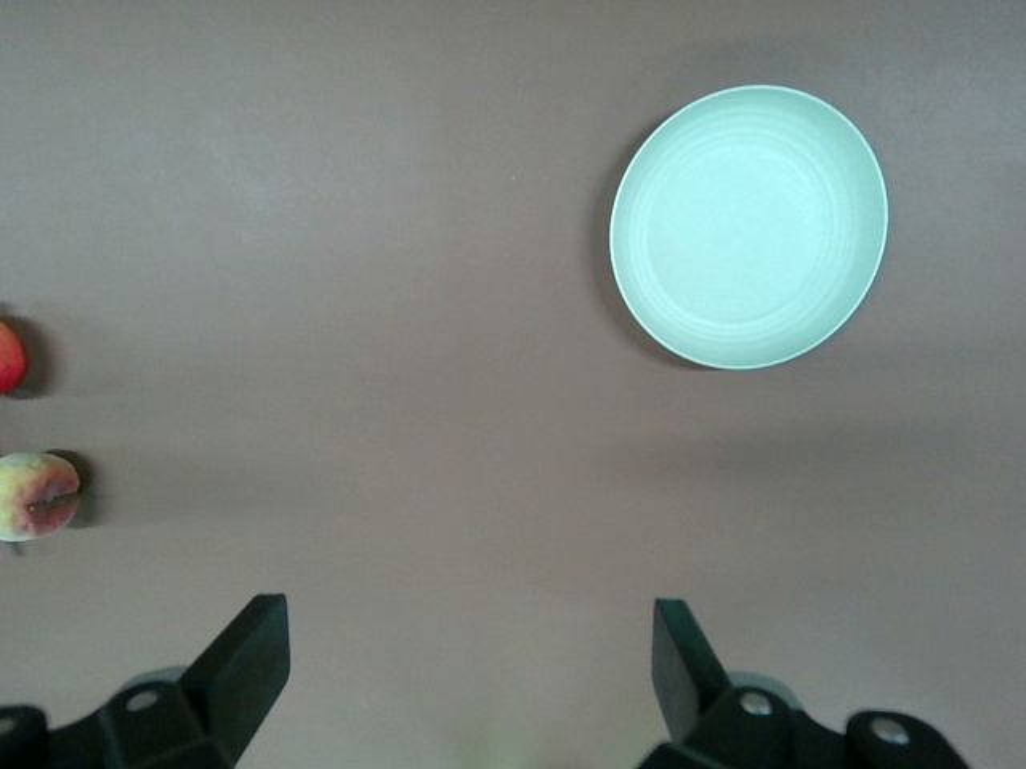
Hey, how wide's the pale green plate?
About 0.218 m
